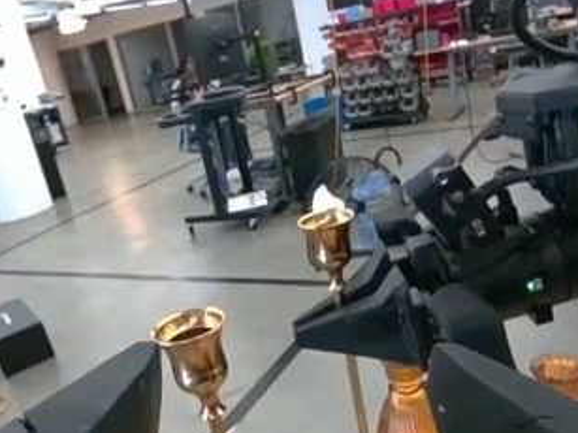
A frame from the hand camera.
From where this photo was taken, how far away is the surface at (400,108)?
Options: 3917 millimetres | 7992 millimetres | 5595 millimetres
5595 millimetres
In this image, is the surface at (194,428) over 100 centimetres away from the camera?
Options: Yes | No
Yes
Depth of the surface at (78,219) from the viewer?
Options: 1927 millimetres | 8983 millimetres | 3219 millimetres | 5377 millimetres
5377 millimetres
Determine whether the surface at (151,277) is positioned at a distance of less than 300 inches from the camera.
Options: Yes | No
Yes
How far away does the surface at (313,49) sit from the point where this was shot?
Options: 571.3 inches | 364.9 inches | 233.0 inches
233.0 inches
